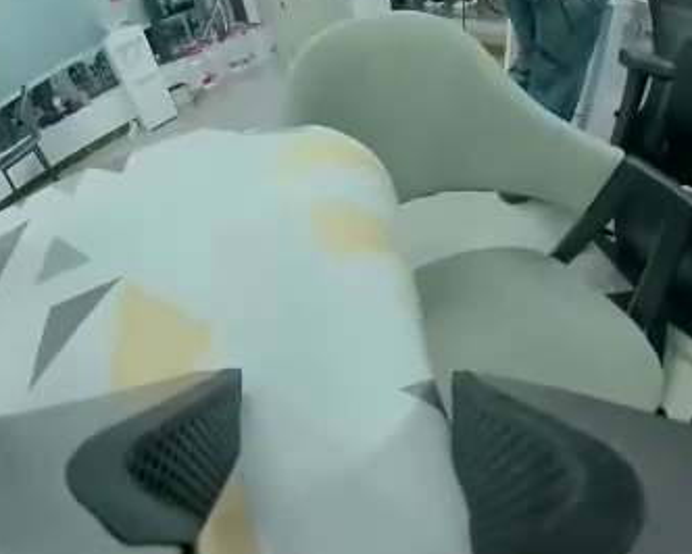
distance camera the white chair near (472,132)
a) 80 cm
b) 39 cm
b)
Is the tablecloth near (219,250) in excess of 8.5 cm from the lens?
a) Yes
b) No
a)
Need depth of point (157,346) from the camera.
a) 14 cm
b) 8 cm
a)
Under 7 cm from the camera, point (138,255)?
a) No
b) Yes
a)
